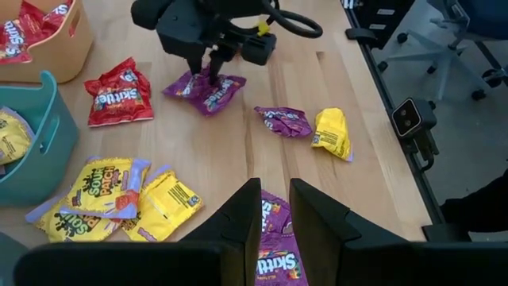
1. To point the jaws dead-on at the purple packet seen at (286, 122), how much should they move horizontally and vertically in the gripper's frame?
right 3.2 centimeters / down 3.8 centimeters
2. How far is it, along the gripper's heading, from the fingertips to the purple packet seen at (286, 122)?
about 25.4 centimeters
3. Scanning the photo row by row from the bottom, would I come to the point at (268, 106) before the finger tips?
no
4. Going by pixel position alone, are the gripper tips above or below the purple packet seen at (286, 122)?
below
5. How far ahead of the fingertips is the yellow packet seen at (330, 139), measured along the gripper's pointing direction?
about 23.2 centimeters
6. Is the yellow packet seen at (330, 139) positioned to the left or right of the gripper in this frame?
right
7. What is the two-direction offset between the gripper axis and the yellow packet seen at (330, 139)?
right 8.9 centimeters / down 5.5 centimeters
